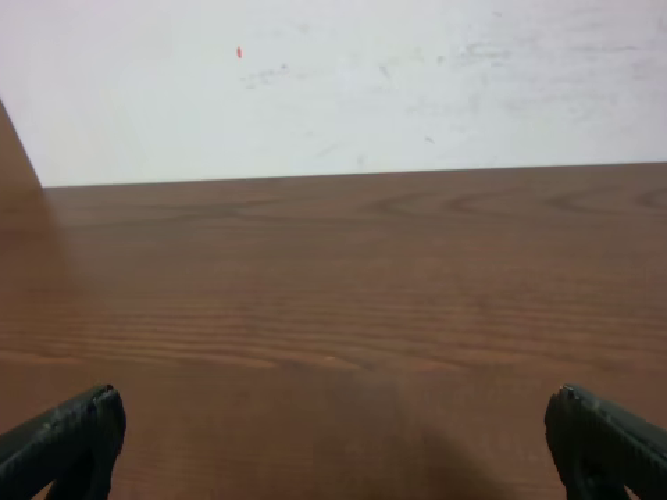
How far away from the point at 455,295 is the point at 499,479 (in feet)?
0.529

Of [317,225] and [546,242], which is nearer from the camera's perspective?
[546,242]

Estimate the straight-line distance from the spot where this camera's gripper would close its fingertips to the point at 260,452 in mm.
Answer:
201

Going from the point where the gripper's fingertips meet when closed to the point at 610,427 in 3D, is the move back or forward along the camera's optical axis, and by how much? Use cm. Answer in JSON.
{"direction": "back", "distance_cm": 1.9}

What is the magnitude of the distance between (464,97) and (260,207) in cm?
27.8

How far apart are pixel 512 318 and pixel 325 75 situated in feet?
1.180

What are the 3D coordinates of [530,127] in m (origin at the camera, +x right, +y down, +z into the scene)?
(0.240, -0.150, 0.546)

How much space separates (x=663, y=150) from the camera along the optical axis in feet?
1.781

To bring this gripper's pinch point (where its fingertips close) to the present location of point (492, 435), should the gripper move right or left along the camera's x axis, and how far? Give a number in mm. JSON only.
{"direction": "right", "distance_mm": 94}

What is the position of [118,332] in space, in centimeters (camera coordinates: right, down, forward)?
(-18.0, 6.9, 37.9)

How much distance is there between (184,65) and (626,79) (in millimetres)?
522

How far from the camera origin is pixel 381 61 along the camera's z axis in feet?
1.729

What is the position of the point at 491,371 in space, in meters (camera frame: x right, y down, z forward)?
(0.107, 0.083, 0.305)

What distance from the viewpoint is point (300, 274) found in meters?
0.425

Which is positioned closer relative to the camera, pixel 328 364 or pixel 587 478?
pixel 587 478

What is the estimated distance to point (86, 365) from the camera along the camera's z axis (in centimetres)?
34.8

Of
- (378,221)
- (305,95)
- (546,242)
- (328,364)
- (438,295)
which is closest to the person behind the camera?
(328,364)

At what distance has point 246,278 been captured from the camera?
0.427 meters

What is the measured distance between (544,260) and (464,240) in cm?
7.5

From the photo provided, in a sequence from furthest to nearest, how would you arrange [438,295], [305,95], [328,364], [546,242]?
[305,95], [546,242], [438,295], [328,364]

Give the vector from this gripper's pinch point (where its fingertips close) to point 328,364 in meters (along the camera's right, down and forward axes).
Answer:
(-0.003, 0.049, 0.230)

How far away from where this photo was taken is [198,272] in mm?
444

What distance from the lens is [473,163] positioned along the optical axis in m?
0.580

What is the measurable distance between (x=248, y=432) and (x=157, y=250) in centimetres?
27.3

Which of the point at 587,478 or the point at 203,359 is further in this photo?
the point at 203,359

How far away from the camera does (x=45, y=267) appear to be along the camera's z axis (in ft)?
1.580

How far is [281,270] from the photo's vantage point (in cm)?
43.5
